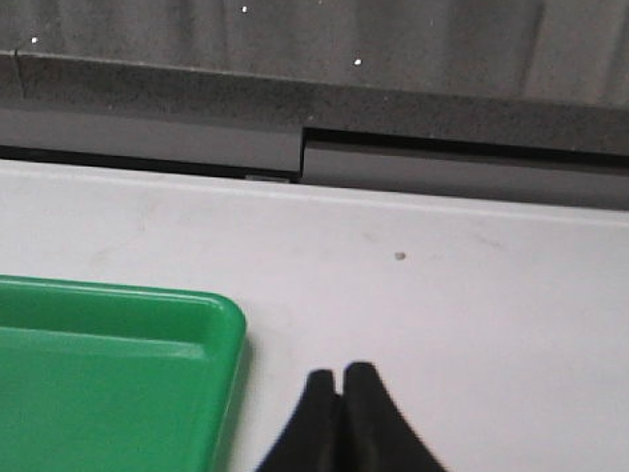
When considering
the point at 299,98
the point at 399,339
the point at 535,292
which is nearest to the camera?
the point at 399,339

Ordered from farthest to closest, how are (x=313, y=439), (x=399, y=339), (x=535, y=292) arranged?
(x=535, y=292) → (x=399, y=339) → (x=313, y=439)

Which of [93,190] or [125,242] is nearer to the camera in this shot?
[125,242]

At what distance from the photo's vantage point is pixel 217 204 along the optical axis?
54.1 cm

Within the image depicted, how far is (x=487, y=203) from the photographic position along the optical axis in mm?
567

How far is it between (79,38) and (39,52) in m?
0.044

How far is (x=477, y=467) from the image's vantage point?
34.7 cm

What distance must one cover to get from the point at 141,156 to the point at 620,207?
42.0 cm

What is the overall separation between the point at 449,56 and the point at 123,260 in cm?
32.8

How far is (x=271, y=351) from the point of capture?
16.05 inches

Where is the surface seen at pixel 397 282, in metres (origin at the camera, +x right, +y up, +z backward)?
(0.060, -0.033, -0.472)

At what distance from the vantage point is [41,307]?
409 millimetres

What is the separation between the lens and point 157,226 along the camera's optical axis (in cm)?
51.2

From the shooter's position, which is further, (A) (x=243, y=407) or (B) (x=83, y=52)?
(B) (x=83, y=52)

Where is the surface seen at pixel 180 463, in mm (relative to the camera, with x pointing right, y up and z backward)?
(-68, -116, -340)

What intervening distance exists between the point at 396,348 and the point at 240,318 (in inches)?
3.99

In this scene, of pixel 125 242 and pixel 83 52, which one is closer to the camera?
pixel 125 242

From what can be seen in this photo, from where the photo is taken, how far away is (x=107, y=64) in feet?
1.691

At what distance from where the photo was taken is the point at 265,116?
20.92 inches

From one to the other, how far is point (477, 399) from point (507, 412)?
1.8 cm

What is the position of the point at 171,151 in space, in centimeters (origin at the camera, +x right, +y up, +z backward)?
(-12.3, 7.3, -57.1)

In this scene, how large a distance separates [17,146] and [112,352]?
0.267 metres

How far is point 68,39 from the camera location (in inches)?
21.69
